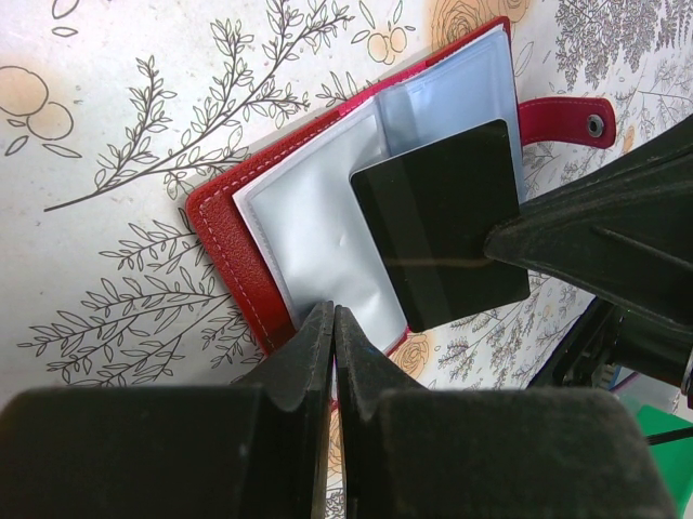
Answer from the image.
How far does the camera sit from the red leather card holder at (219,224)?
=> 0.118 m.
